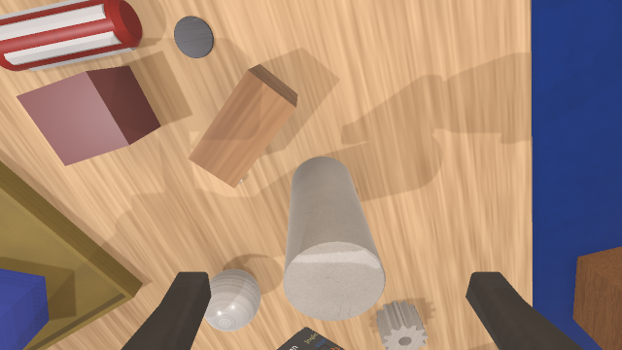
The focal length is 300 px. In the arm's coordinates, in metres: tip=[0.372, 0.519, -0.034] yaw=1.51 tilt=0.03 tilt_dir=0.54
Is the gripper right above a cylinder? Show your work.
Cylinder: pixel (329, 245)
Going straight down, the gripper lands at: (335, 255)
Gap right in the image: about -0.002 m
Gap up in the image: about 0.004 m
Image right, in the arm's axes = (cos(yaw), sin(yaw)) = (cos(1.51), sin(1.51)) = (0.061, 0.998)
Image up, in the arm's axes = (-sin(yaw), cos(yaw)) = (-0.998, 0.061)
Move = gap right * image right + gap up * image up = -0.002 * (0.061, 0.998) + 0.004 * (-0.998, 0.061) = (-0.004, -0.002) m
New position = tip + move = (0.372, 0.519) + (-0.004, -0.002) = (0.368, 0.517) m
Length of the move = sqrt((-0.004)^2 + (-0.002)^2) = 0.004 m
Lined up (within 0.02 m)? 0.004 < 0.02, so yes
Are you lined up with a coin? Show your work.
Coin: pixel (193, 37)
Going straight down, the gripper lands at: (335, 255)
Gap right in the image: about -0.068 m
Gap up in the image: about 0.072 m
Image right, in the arm's axes = (cos(yaw), sin(yaw)) = (cos(1.51), sin(1.51)) = (0.061, 0.998)
Image up, in the arm's axes = (-sin(yaw), cos(yaw)) = (-0.998, 0.061)
Move = gap right * image right + gap up * image up = -0.068 * (0.061, 0.998) + 0.072 * (-0.998, 0.061) = (-0.076, -0.063) m
New position = tip + move = (0.372, 0.519) + (-0.076, -0.063) = (0.296, 0.456) m
Length of the move = sqrt((-0.076)^2 + (-0.063)^2) = 0.099 m
Lined up (within 0.02 m)? 0.099 >= 0.02, so no
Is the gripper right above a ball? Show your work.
Ball: pixel (232, 299)
Going straight down, the gripper lands at: (335, 255)
Gap right in the image: about -0.056 m
Gap up in the image: about -0.079 m
Image right, in the arm's axes = (cos(yaw), sin(yaw)) = (cos(1.51), sin(1.51)) = (0.061, 0.998)
Image up, in the arm's axes = (-sin(yaw), cos(yaw)) = (-0.998, 0.061)
Move = gap right * image right + gap up * image up = -0.056 * (0.061, 0.998) + (-0.079) * (-0.998, 0.061) = (0.075, -0.061) m
New position = tip + move = (0.372, 0.519) + (0.075, -0.061) = (0.447, 0.458) m
Length of the move = sqrt(0.075^2 + (-0.061)^2) = 0.097 m
Lined up (within 0.02 m)? 0.097 >= 0.02, so no
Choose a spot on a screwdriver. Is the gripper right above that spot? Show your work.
Screwdriver: pixel (67, 33)
Going straight down, the gripper lands at: (335, 255)
Gap right in the image: about -0.118 m
Gap up in the image: about 0.074 m
Image right, in the arm's axes = (cos(yaw), sin(yaw)) = (cos(1.51), sin(1.51)) = (0.061, 0.998)
Image up, in the arm's axes = (-sin(yaw), cos(yaw)) = (-0.998, 0.061)
Move = gap right * image right + gap up * image up = -0.118 * (0.061, 0.998) + 0.074 * (-0.998, 0.061) = (-0.081, -0.113) m
New position = tip + move = (0.372, 0.519) + (-0.081, -0.113) = (0.291, 0.406) m
Length of the move = sqrt((-0.081)^2 + (-0.113)^2) = 0.139 m
Lined up (within 0.02 m)? 0.139 >= 0.02, so no
